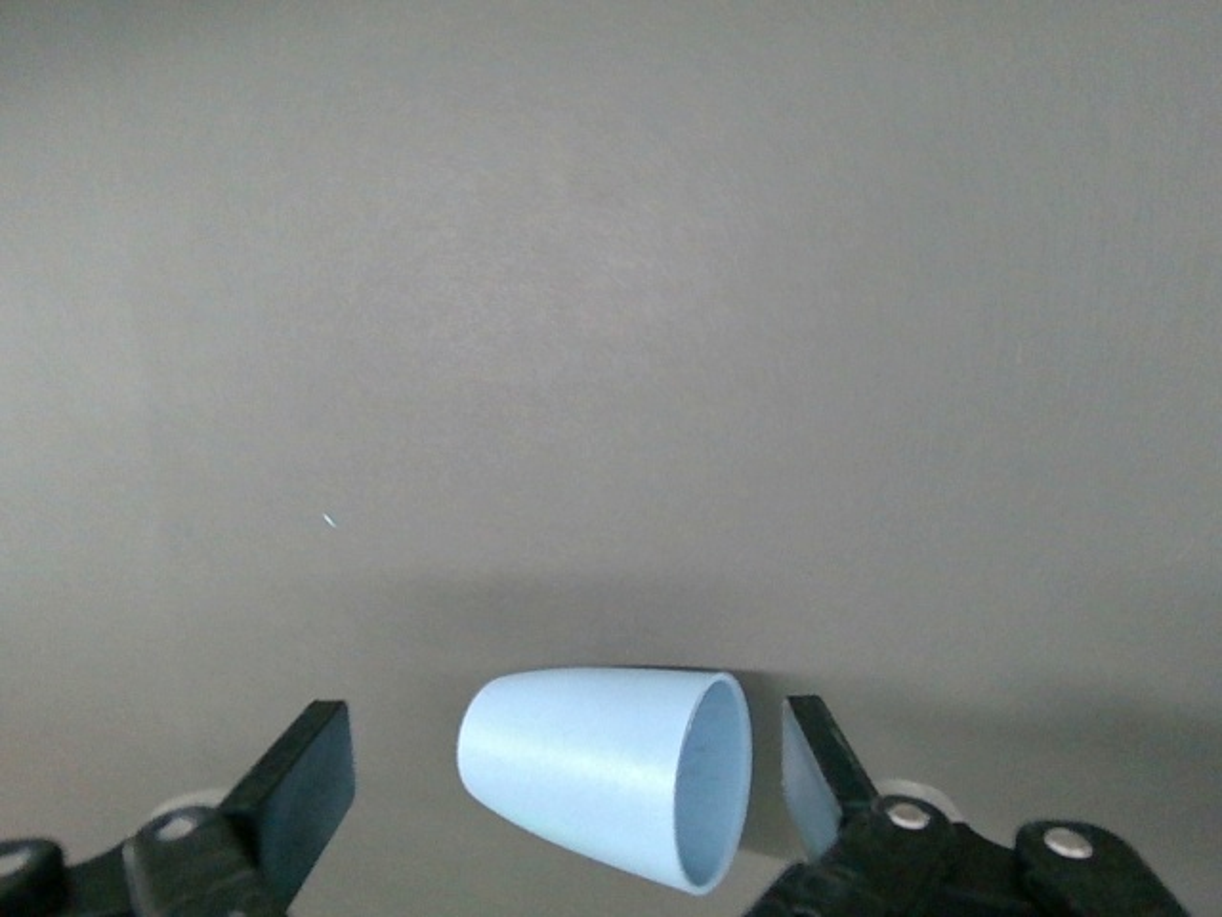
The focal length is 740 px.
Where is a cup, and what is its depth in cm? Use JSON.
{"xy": [604, 774], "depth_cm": 26.0}
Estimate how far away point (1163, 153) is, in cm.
23.9
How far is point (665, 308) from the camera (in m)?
0.31
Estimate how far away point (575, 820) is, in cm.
26.7
